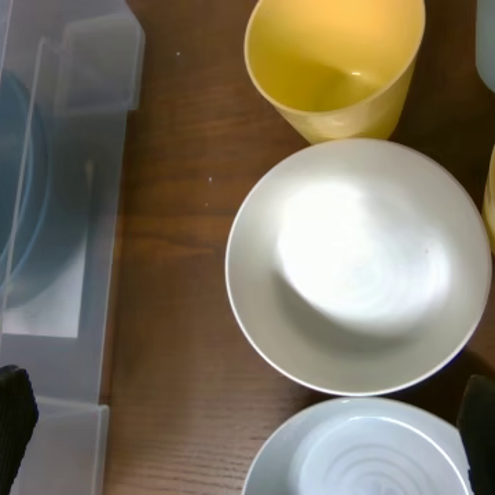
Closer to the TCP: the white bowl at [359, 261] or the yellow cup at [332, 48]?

white bowl

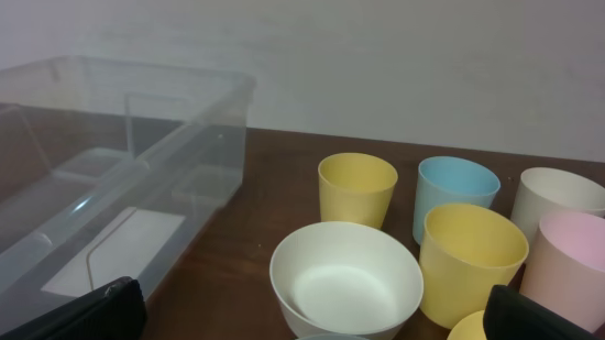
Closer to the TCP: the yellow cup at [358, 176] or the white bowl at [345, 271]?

white bowl

